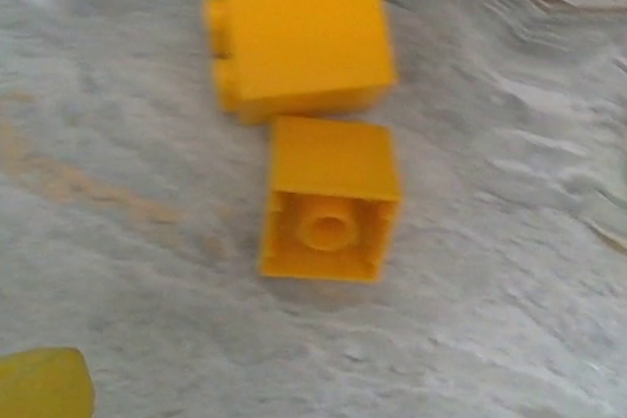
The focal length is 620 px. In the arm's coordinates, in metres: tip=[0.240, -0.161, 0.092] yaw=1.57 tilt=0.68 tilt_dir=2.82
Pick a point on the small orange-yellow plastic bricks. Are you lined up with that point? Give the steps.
Small orange-yellow plastic bricks: pixel (329, 199)
Going straight down, the gripper lands at: (324, 335)
Gap right in the image ≈ -0.003 m
Gap up in the image ≈ 0.034 m
Image right, in the arm's axes = (cos(yaw), sin(yaw)) = (cos(1.57), sin(1.57)) = (0.001, 1.000)
Image up, in the arm's axes = (-sin(yaw), cos(yaw)) = (-1.000, 0.001)
Move = gap right × image right + gap up × image up = -0.003 × (0.001, 1.000) + 0.034 × (-1.000, 0.001) = (-0.034, -0.003) m
New position = tip + move = (0.240, -0.161) + (-0.034, -0.003) = (0.206, -0.164) m
Length of the move = √((-0.034)² + (-0.003)²) = 0.034 m
Lined up (within 0.02 m)? 0.034 ≥ 0.02, so no
